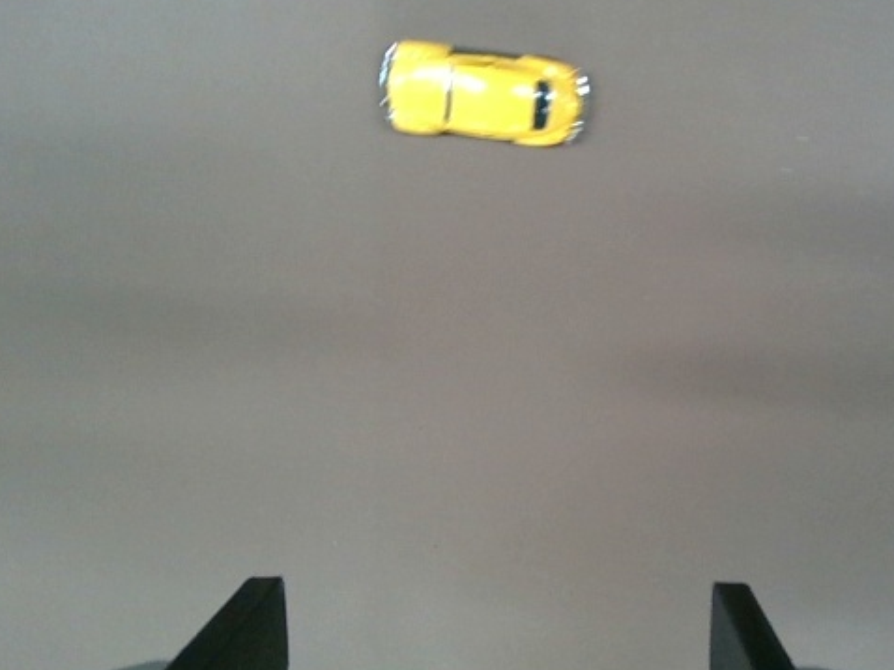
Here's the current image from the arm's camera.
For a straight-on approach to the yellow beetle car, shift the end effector 0.05 meters left and 0.16 meters up.
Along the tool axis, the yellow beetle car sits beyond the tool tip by 0.24 meters.
